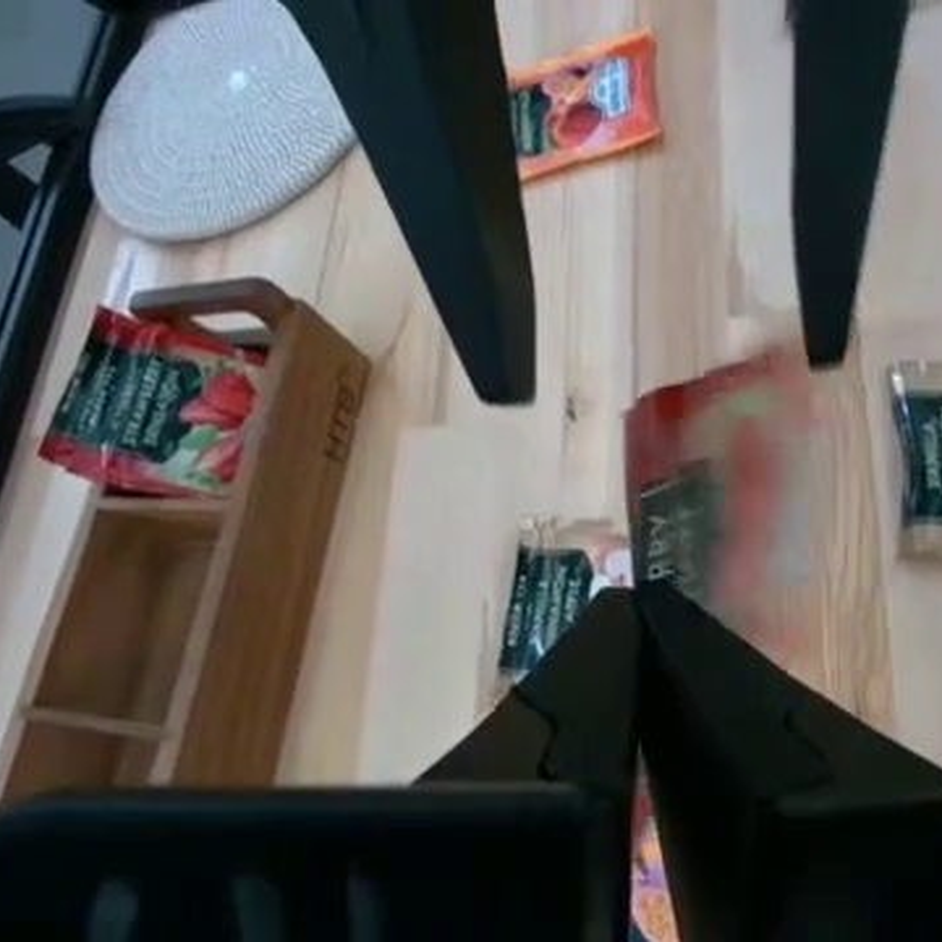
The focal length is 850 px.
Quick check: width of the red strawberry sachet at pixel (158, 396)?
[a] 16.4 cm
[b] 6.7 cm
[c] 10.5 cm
b
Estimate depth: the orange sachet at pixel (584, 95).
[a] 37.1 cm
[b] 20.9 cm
a
